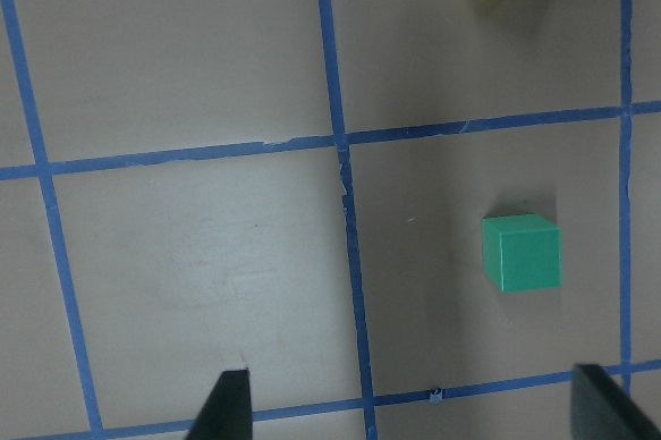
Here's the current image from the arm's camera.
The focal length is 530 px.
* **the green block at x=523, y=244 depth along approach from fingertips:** 24.6 centimeters
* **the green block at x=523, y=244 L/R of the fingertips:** right
